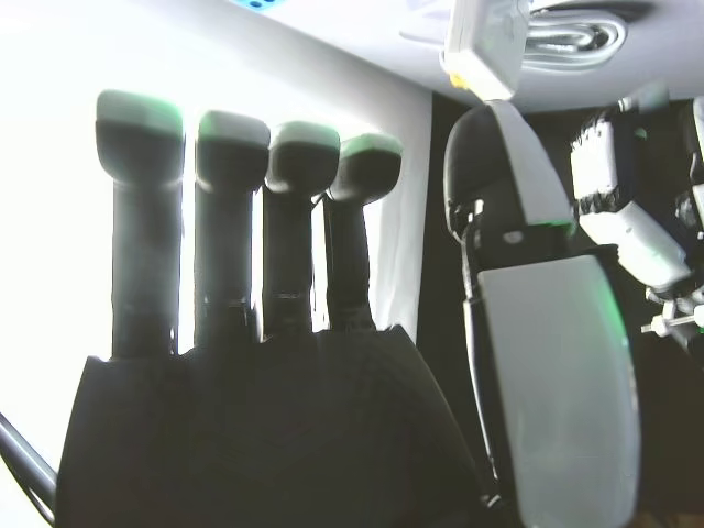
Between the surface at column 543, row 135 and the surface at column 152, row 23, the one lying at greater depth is the surface at column 543, row 135.
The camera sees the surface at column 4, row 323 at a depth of 352 millimeters.
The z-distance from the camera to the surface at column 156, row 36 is 384 millimeters.
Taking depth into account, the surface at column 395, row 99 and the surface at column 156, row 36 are 382 millimeters apart.
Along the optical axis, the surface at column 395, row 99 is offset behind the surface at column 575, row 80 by 107 millimeters.
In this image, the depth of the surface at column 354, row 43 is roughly 501 millimeters.
